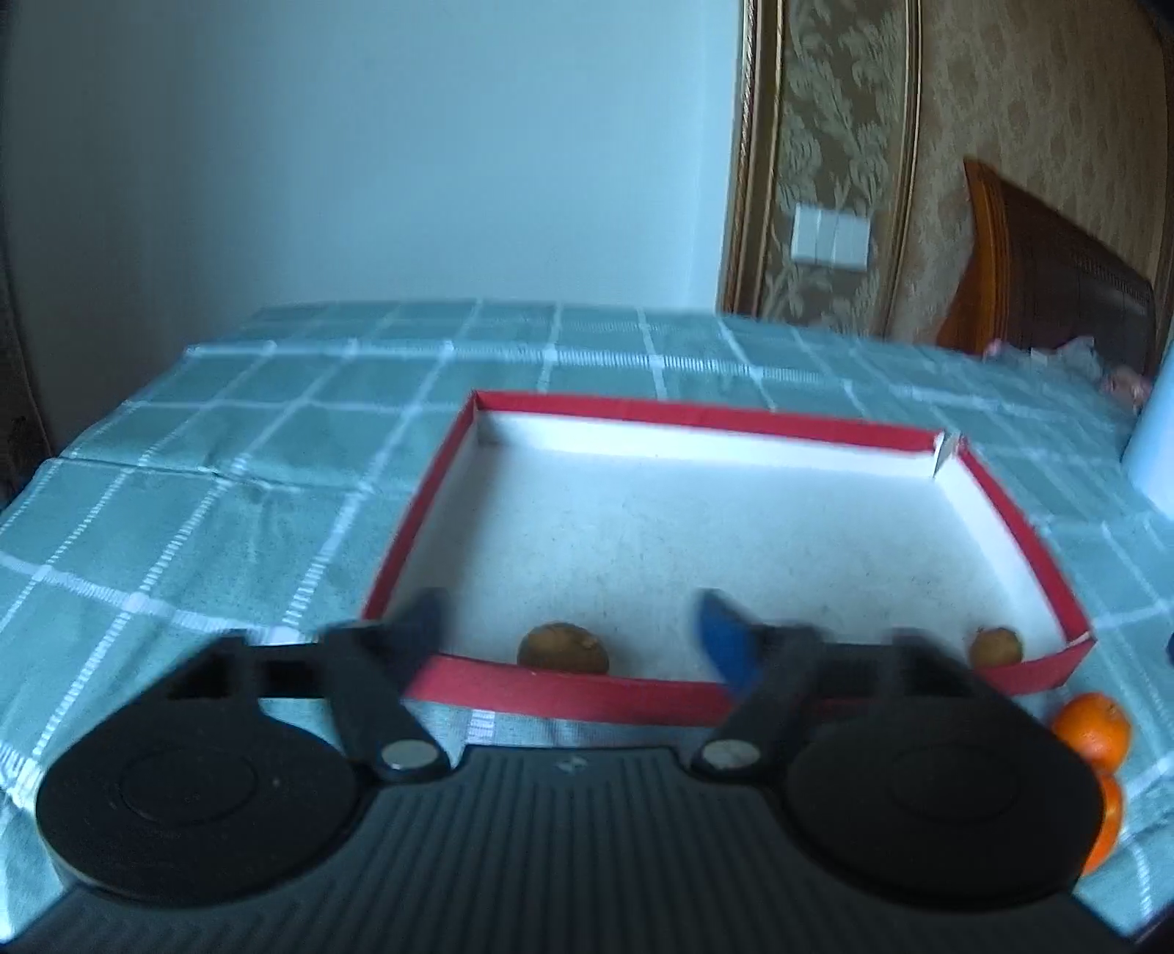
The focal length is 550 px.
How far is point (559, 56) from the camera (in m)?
0.621
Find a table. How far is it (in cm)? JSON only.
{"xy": [220, 514], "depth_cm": 25.2}
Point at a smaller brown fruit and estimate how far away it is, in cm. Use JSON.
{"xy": [996, 647], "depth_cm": 16.8}
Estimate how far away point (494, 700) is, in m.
0.167
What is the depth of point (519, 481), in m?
0.290
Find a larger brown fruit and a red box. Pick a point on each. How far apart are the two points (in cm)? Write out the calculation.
Larger brown fruit: pixel (562, 647), depth ≈ 17.0 cm
Red box: pixel (557, 693), depth ≈ 15.8 cm
Gap in the image plane ≈ 1.1 cm
Depth gap = 17.0 − 15.8 = 1.2 cm
Total distance = √(gap in the image plane² + depth gap²) = √(1.1² + 1.2²) = 1.6 cm
